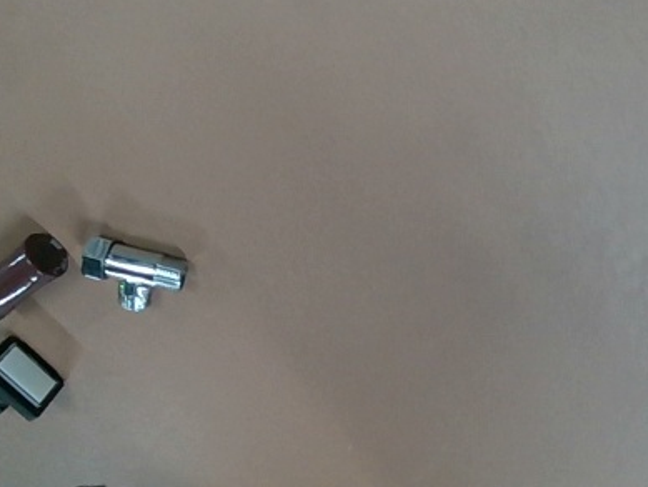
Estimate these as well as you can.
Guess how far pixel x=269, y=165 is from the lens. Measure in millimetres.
About 353 mm.
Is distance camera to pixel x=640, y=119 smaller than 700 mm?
yes
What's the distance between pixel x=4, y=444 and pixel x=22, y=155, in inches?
Approximately 9.7 in.
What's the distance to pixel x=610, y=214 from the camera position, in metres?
0.340 m from the camera.
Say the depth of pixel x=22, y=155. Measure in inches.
That's 14.6 in.
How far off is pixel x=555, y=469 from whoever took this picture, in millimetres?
Somewhere near 428 mm.
